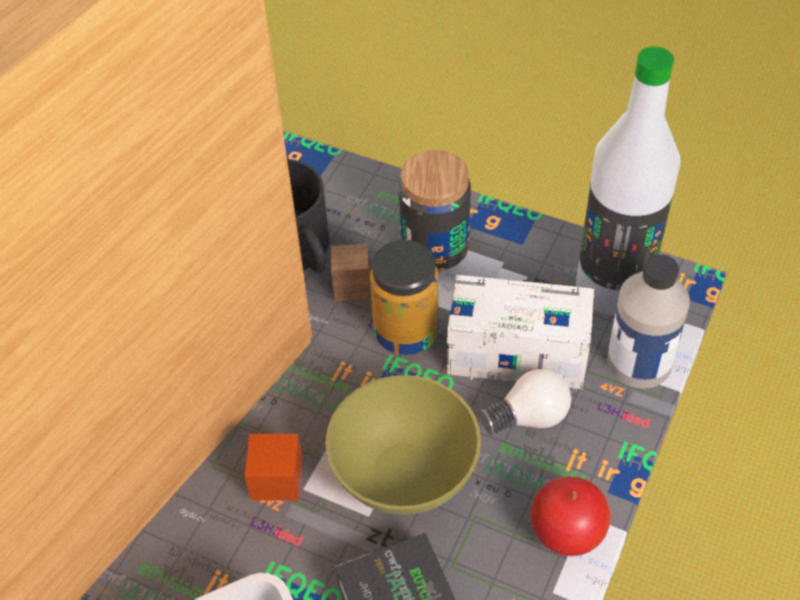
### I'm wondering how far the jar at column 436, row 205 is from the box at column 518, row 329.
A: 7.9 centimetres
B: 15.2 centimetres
B

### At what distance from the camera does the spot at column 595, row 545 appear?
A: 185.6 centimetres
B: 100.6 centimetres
B

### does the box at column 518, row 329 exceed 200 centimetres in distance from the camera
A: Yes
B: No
B

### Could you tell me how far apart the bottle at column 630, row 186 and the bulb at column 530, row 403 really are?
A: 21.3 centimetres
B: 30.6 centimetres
A

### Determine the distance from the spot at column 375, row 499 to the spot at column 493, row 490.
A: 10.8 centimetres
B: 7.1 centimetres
A

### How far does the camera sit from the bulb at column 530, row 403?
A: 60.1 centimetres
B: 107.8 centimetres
B

